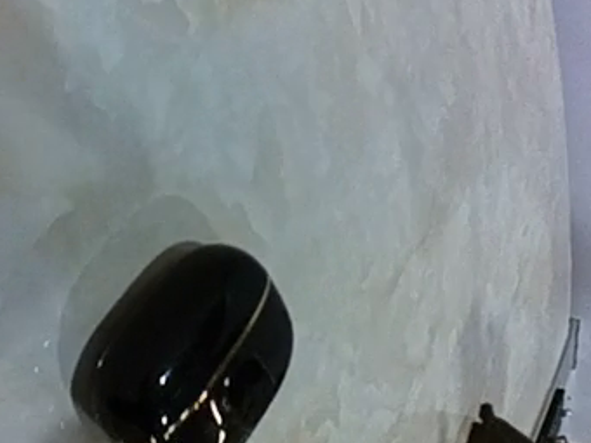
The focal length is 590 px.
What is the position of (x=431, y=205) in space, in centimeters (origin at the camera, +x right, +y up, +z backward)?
(6.2, 0.6, -26.6)

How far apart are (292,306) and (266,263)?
0.021 meters

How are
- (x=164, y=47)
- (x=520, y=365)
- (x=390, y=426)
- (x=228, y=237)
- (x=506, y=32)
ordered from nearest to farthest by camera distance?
(x=164, y=47)
(x=228, y=237)
(x=390, y=426)
(x=506, y=32)
(x=520, y=365)

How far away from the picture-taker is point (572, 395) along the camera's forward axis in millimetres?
743

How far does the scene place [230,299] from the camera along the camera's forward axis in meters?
0.124

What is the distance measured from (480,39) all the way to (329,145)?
179 millimetres

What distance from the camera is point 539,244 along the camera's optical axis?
471mm

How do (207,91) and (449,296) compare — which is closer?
(207,91)

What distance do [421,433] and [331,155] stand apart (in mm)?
169

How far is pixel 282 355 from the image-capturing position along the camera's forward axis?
0.140 meters

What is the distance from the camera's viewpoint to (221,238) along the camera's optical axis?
0.501 feet

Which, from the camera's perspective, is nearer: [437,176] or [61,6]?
[61,6]

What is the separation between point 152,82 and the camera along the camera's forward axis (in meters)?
0.129

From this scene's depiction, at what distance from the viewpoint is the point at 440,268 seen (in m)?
0.281

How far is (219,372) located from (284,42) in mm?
97

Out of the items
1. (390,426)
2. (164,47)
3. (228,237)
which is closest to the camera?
(164,47)

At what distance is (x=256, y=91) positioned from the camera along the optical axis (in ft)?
0.523

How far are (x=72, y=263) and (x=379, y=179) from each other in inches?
5.26

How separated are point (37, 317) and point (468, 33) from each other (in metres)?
0.269

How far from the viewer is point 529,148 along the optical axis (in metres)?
0.426

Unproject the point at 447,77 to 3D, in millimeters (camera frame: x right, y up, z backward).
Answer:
(75, 68, -276)

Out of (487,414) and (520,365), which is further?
(520,365)

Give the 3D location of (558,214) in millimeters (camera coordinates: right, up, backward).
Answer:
(256, 2, -541)
